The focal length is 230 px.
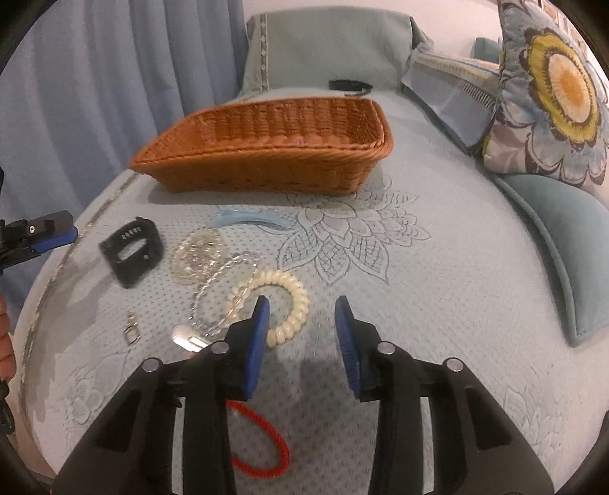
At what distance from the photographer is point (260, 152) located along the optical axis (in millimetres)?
172

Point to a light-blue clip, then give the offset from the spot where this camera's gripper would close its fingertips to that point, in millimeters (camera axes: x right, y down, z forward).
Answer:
(247, 219), offset (-51, -61, 74)

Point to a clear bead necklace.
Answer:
(198,255)

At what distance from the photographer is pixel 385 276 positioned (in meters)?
0.161

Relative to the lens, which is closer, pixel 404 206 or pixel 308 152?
pixel 308 152

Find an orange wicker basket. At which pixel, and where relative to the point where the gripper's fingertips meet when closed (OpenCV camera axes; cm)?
(267, 168), offset (-3.3, -10.6, 6.6)

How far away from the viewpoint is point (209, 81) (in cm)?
70.4

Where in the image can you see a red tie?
[263,457]

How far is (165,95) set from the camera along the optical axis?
1.811 ft

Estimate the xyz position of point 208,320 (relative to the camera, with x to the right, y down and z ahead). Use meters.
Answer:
(-0.065, 0.050, 0.145)

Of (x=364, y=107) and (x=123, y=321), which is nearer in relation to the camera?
(x=123, y=321)

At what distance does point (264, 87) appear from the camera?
0.907 meters

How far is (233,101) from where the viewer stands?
0.767 metres

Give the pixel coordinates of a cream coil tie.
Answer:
(289, 305)

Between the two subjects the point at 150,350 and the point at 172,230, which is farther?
the point at 172,230

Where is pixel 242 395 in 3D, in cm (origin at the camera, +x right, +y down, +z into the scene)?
(-1.9, 4.7, 6.2)

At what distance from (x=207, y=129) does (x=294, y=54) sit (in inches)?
33.02

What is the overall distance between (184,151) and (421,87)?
0.782 m

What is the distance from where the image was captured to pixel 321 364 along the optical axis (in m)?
0.122

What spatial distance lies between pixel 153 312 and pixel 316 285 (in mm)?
129

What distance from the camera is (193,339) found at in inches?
4.92

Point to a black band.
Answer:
(133,251)

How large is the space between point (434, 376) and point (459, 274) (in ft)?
0.424
